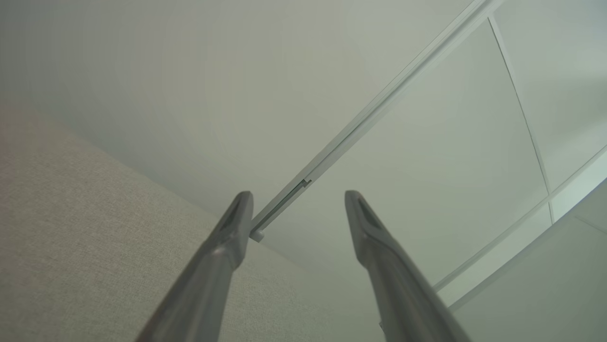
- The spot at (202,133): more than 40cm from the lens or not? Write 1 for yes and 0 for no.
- 1
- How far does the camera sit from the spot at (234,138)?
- 67.2cm
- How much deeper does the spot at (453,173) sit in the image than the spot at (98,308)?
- 72.8cm
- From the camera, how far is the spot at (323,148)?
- 75.8cm
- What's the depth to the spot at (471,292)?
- 111.5cm
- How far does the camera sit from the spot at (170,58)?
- 54.9cm
